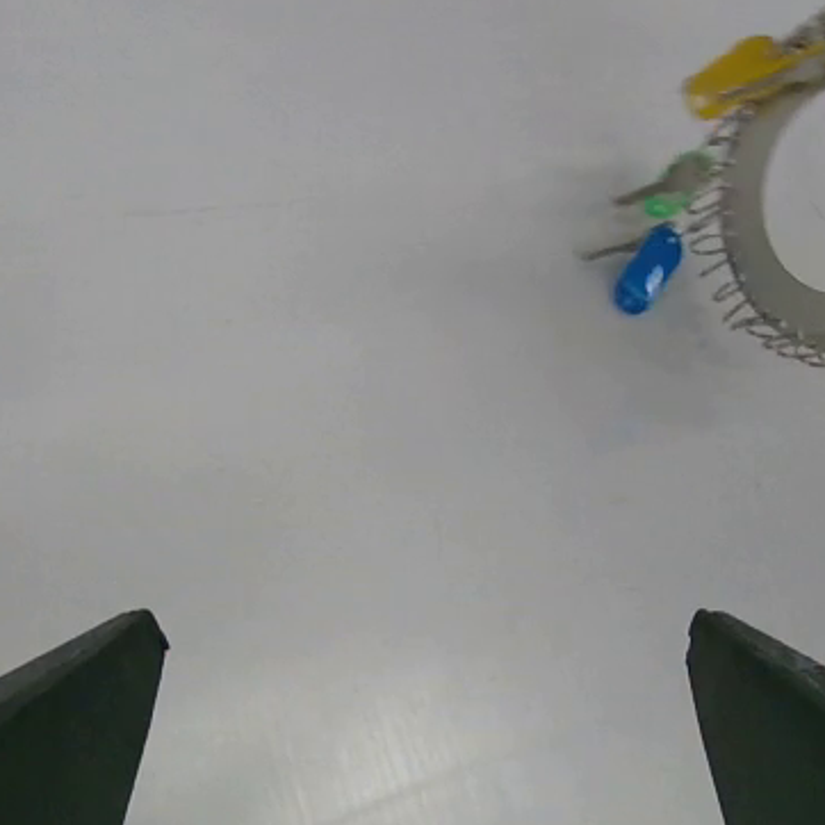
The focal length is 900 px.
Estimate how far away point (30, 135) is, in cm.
38.0
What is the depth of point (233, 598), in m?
0.351
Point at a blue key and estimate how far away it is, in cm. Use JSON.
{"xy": [648, 267], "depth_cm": 44.7}
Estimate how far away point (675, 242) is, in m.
0.454
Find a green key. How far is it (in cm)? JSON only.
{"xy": [673, 192], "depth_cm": 46.8}
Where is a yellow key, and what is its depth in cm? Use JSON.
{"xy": [739, 69], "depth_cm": 39.0}
